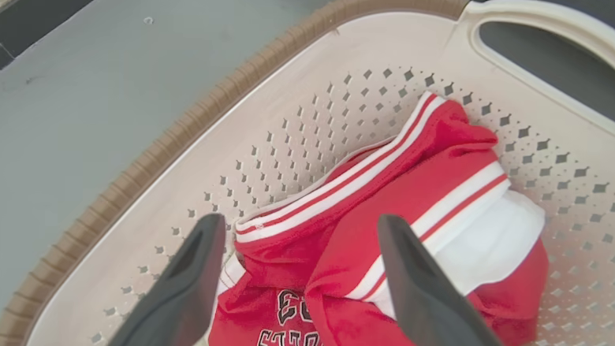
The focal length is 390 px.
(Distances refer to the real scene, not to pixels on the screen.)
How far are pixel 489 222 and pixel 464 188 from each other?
2.3 cm

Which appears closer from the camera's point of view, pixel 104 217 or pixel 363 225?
pixel 104 217

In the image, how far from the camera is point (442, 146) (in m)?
0.229

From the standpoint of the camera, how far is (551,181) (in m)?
0.223

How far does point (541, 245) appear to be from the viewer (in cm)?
21.8

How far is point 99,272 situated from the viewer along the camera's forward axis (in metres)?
0.160

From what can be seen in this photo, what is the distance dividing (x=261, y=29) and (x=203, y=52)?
2.39 inches

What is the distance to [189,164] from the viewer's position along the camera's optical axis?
17.4 centimetres

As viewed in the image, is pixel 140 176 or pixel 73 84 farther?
pixel 73 84

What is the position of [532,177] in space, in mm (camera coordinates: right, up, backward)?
(137, -3, -232)

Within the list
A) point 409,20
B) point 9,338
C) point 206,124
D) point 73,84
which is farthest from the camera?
point 73,84

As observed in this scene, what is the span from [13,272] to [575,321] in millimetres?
370

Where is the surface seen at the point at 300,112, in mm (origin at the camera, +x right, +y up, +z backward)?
(-4, 34, -220)

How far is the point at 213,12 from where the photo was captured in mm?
384

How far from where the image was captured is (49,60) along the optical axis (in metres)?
0.354

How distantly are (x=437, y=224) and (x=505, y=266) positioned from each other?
1.62 inches

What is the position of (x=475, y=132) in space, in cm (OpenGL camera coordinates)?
(9.9, 2.4, -22.6)

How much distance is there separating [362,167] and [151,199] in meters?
0.129

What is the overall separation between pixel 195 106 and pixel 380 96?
0.124 metres

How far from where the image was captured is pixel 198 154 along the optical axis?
6.95 inches

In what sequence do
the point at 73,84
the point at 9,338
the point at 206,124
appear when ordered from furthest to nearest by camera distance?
the point at 73,84
the point at 206,124
the point at 9,338

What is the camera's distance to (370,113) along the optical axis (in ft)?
0.833
